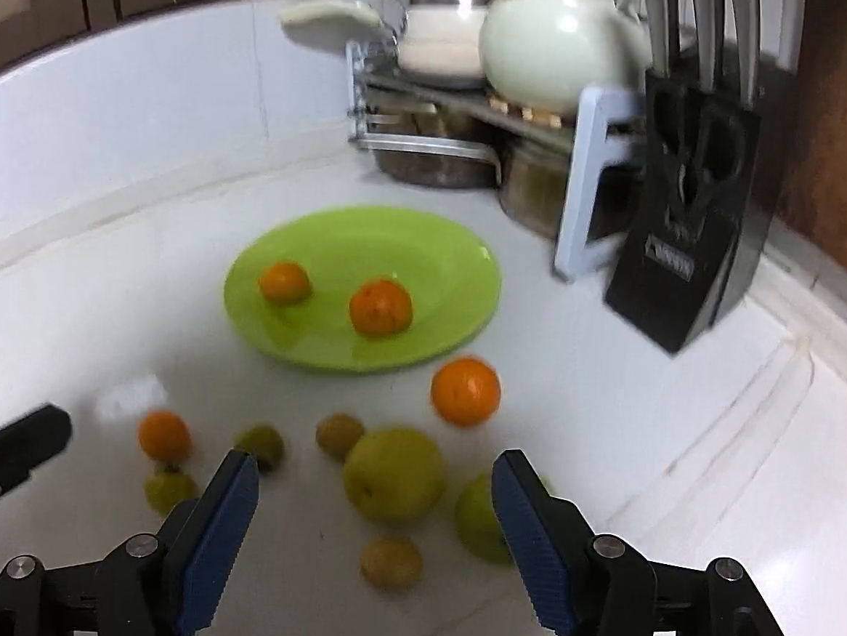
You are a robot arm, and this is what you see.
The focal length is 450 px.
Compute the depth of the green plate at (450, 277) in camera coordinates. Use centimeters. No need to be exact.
About 36 centimeters.
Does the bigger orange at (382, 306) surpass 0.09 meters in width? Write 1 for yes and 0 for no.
0
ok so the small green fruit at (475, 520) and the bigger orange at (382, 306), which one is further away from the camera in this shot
The bigger orange.
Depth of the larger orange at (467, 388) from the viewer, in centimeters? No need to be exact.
About 24 centimeters.
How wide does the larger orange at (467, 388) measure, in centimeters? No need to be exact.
About 4 centimeters.
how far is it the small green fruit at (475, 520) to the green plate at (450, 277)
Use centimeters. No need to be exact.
About 22 centimeters.
